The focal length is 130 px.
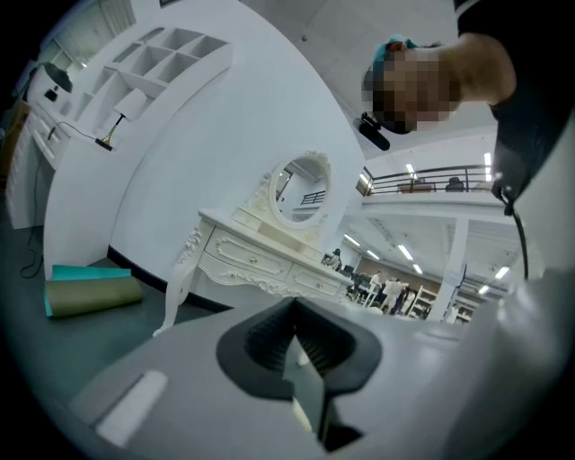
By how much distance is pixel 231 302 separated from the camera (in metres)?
0.960

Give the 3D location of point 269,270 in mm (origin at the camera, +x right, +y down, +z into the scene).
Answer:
(-97, 184, 616)

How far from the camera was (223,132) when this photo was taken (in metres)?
0.768

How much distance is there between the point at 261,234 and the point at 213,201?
395mm

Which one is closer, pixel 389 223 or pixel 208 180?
pixel 208 180

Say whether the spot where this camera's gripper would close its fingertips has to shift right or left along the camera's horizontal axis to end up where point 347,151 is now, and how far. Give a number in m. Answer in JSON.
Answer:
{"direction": "right", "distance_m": 0.571}

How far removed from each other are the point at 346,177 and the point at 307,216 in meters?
0.574

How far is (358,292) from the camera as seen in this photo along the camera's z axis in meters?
5.010

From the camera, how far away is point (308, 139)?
3.309 feet

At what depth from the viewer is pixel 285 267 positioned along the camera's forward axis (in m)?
0.649

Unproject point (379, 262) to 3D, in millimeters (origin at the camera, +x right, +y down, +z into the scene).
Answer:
(4405, 1531, 5872)

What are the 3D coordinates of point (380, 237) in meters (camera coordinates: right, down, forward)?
(3.085, 0.203, 4.118)

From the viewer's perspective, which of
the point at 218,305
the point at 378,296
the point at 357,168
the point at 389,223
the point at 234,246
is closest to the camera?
the point at 234,246

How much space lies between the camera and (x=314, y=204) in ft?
3.754

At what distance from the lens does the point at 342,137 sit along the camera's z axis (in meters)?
1.152

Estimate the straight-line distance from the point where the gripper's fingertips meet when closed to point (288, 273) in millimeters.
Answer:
574

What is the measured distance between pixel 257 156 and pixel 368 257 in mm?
6717

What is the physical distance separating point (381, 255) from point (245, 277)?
6768mm

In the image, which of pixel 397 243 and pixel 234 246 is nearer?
pixel 234 246

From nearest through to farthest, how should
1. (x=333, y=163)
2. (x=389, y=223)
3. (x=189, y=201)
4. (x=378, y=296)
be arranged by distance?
(x=189, y=201), (x=333, y=163), (x=389, y=223), (x=378, y=296)

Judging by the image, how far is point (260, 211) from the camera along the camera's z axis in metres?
0.929

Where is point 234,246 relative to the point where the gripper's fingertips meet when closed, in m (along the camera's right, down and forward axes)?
(-0.229, 0.007, 0.413)

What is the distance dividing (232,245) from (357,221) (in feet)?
14.283

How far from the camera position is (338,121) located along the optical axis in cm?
110.9

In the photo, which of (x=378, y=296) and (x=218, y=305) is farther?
(x=378, y=296)

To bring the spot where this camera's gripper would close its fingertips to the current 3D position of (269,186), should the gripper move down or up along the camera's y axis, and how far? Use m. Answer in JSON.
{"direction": "up", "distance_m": 0.376}

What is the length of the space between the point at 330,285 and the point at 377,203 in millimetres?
2996
